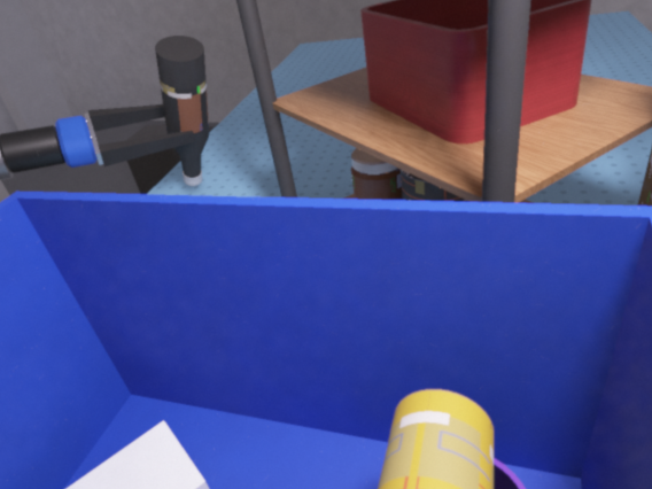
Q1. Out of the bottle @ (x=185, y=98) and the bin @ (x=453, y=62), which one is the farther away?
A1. bottle

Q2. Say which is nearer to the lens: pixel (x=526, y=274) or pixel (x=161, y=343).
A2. pixel (x=526, y=274)

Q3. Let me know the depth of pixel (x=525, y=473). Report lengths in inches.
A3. 13.9

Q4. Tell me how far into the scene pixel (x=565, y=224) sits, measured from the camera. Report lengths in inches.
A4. 9.2

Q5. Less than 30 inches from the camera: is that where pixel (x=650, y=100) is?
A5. yes

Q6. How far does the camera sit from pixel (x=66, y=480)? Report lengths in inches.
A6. 15.7

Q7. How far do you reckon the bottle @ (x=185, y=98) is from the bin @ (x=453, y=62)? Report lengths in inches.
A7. 15.4

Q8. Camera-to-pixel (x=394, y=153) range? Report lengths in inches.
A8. 16.2

